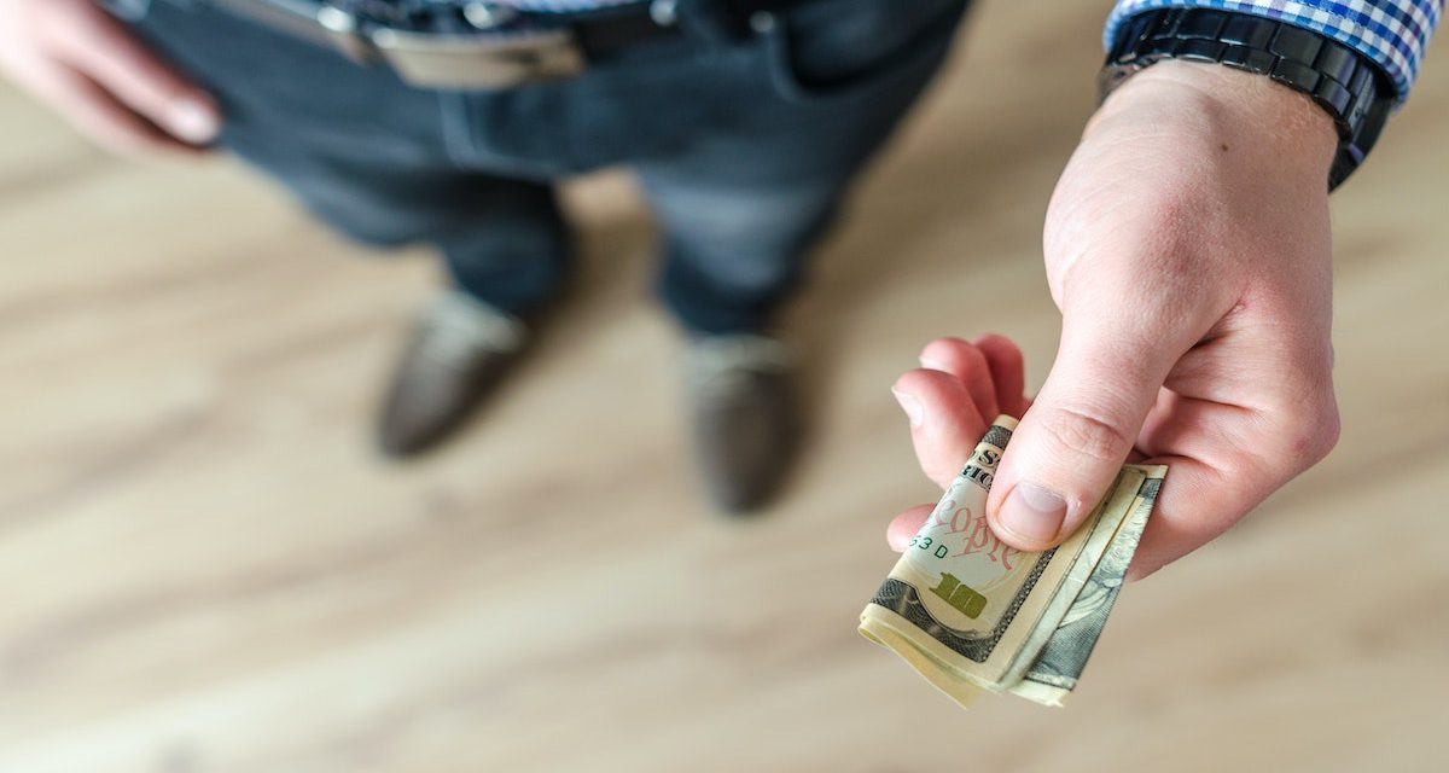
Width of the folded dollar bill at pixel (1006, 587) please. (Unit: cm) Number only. 6.1
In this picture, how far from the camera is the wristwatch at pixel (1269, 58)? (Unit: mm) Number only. 326
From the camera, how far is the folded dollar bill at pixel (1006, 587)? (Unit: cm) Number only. 34.7
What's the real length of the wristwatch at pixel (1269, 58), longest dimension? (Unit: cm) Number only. 6.9
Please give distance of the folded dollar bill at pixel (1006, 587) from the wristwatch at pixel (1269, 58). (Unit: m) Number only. 0.146
